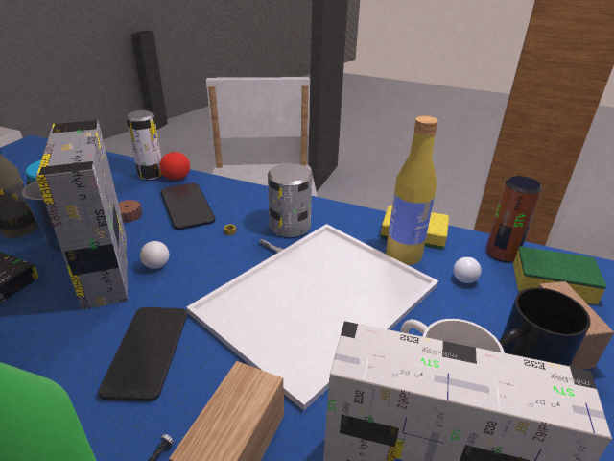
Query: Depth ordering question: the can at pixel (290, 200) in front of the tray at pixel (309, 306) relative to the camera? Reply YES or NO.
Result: NO
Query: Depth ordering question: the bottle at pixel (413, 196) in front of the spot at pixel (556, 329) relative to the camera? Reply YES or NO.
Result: NO
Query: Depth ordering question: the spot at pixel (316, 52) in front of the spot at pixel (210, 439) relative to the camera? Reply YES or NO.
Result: NO
